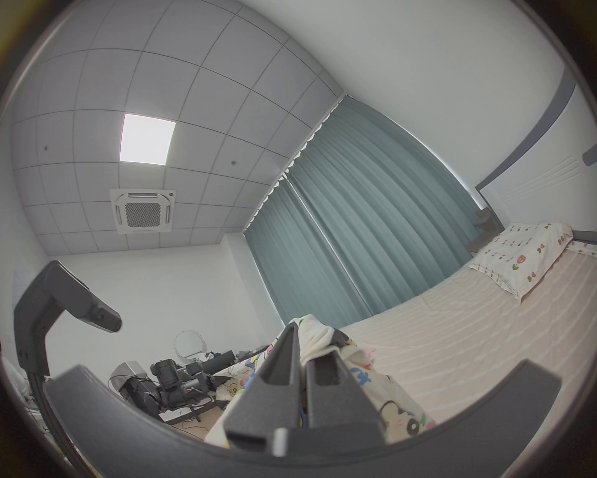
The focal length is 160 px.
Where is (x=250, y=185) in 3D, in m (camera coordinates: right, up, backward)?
(-0.806, 0.916, -2.575)

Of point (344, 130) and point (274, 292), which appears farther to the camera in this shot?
point (274, 292)

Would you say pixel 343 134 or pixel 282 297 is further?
pixel 282 297

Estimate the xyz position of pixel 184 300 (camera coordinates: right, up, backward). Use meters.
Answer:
(-1.962, -1.052, -2.325)

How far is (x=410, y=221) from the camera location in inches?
58.88

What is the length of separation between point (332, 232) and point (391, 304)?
45.88 inches

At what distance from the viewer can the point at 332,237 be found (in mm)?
2127

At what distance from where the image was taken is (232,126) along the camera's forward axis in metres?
1.599

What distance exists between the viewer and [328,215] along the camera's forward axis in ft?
7.062

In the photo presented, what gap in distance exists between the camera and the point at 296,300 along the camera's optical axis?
261.9 cm

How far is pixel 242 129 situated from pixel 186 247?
252.8 centimetres

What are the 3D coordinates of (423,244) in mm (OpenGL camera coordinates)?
(1304, -48, -1418)

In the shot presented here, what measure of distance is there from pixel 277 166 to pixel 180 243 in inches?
94.33

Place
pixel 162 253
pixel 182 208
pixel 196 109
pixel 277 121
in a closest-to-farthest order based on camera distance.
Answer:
pixel 196 109 → pixel 277 121 → pixel 182 208 → pixel 162 253

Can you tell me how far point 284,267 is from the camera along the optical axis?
9.035 ft

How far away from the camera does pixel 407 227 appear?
151.7cm

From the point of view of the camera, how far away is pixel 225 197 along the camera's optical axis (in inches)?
98.30

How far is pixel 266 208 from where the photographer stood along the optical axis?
301.4 centimetres

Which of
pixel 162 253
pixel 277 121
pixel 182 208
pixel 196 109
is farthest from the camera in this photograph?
pixel 162 253

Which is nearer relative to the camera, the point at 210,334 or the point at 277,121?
the point at 277,121

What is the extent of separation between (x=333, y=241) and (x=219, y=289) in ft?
7.631

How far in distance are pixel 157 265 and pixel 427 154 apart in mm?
4304

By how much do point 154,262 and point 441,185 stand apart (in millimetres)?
4345
